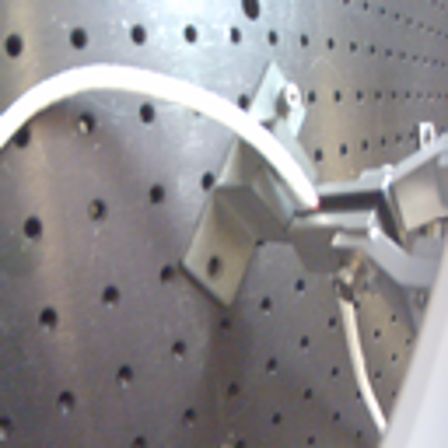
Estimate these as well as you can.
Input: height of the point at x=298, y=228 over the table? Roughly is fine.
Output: roughly 0.04 m
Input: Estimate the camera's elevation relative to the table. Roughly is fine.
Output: roughly 0.13 m
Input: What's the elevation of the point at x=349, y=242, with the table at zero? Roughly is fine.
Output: roughly 0.06 m
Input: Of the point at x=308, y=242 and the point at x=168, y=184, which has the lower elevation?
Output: the point at x=168, y=184
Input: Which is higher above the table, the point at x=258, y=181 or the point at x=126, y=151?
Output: the point at x=258, y=181
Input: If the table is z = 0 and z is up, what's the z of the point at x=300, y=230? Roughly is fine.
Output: roughly 0.04 m
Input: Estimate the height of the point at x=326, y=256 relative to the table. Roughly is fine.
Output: roughly 0.05 m
